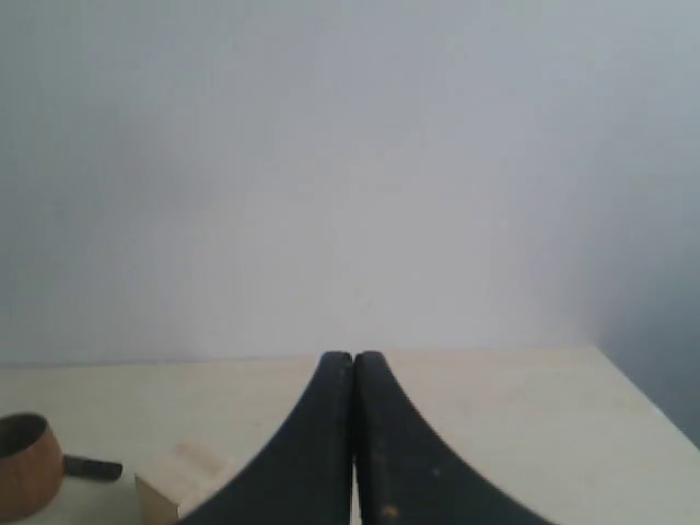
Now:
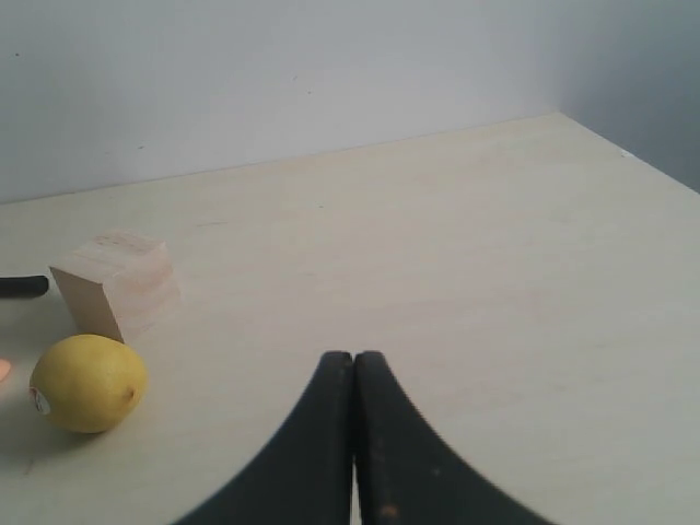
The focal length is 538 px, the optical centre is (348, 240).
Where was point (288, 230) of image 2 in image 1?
hidden
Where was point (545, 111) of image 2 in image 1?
[580, 342]
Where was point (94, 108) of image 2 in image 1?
[186, 296]
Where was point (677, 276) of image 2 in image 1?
out of view
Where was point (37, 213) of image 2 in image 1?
[118, 379]
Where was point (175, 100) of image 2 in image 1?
[254, 296]
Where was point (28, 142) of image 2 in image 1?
[126, 316]
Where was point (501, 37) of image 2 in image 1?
[543, 280]
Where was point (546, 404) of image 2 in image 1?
out of view
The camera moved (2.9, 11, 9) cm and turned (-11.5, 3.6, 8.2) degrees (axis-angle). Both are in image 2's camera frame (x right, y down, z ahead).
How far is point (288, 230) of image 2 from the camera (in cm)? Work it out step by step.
Match in image 1: hidden, so can't triangulate
Depth ~ 52.1 cm
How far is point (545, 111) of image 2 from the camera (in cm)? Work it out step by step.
Match in image 1: (580, 342)
Lens distortion: small
Without the rotation = (580, 342) rotated by (11.5, -3.6, -8.2) degrees = (543, 202)
Disparity in y = 202 - 111 = 91 px
Pixels from centre = 202 - 240 = -38 px
Depth = (focal length * move down - pixels from centre * move ahead) / disparity = (538 * 11 - (-38) * 9) / 91 = (5918 - (-342)) / 91 = 6260 / 91 = 68.8 cm
